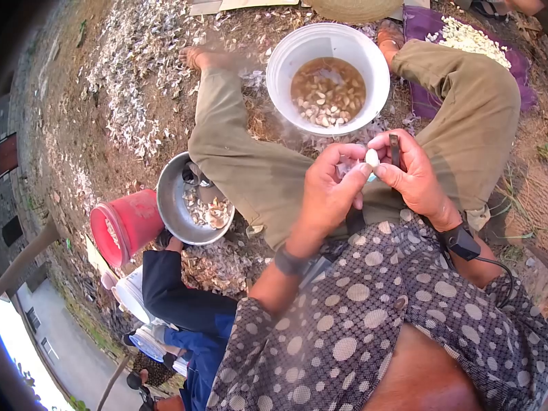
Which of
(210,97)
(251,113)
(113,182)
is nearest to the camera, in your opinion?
(210,97)

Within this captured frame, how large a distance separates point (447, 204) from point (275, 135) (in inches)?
25.30

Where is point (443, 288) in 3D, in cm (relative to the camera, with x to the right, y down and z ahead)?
(18.9, 9.5, 16.7)

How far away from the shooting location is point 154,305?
607 millimetres

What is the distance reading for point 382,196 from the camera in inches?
13.75

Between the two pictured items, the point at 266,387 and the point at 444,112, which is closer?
the point at 266,387

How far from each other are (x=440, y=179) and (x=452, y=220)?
0.092 m

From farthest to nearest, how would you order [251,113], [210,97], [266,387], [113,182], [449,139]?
[113,182] > [251,113] > [210,97] > [449,139] > [266,387]

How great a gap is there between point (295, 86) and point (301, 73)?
1.92 inches

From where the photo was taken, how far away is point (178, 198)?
89.2 cm

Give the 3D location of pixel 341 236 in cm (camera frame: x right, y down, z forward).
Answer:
(11.3, 5.2, 33.7)

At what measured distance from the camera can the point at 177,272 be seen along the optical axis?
2.600ft

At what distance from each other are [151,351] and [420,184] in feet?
7.085

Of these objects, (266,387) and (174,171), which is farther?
(174,171)

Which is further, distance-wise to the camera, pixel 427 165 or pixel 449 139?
pixel 449 139

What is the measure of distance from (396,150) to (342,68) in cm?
47.5

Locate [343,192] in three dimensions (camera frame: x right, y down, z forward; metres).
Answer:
(0.086, -0.017, 0.254)

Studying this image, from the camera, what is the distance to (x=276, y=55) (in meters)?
0.394

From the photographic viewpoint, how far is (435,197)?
22.2cm

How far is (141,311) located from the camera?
946 millimetres

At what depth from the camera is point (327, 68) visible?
0.549 metres

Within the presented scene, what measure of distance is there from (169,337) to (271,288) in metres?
0.740

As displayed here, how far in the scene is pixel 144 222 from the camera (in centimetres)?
89.6
